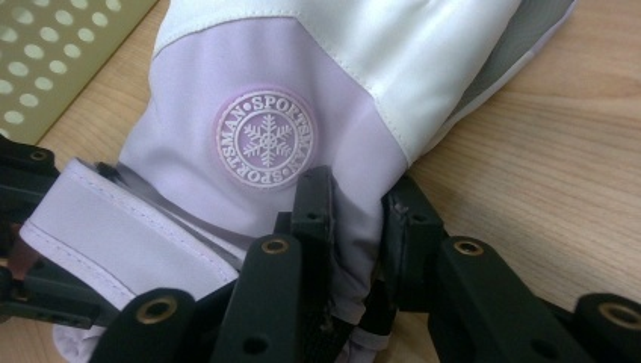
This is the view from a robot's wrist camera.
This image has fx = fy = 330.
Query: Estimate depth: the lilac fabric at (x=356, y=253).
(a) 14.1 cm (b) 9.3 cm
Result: b
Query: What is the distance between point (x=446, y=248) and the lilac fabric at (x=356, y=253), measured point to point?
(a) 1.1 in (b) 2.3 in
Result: a
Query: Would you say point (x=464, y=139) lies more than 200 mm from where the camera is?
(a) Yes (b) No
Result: b
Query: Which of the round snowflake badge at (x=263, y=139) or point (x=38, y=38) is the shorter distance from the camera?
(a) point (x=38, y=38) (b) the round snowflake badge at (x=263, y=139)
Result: b
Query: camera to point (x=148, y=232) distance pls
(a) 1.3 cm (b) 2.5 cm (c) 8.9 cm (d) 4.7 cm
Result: c
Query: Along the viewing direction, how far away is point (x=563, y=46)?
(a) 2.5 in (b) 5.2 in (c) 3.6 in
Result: b
